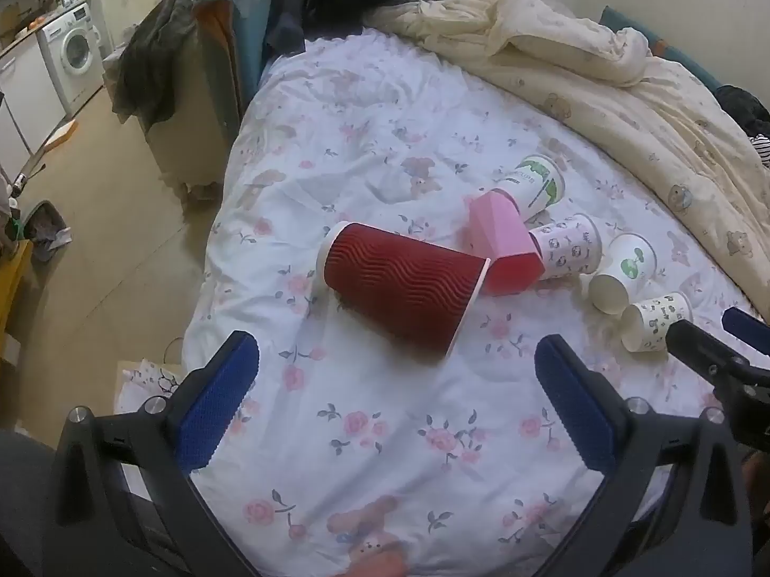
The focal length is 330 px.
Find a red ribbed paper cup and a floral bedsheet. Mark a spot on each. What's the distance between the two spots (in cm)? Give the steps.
Red ribbed paper cup: pixel (418, 290), depth: about 23.1 cm
Floral bedsheet: pixel (354, 450), depth: about 19.8 cm
Gap across the image: about 12.4 cm
Depth gap = 23.1 - 19.8 = 3.3 cm
Total distance = sqrt(gap across the image^2 + depth gap^2) = sqrt(12.4^2 + 3.3^2) = 12.8 cm
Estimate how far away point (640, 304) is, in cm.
26.9
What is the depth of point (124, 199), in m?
0.943
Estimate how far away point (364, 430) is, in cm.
21.1
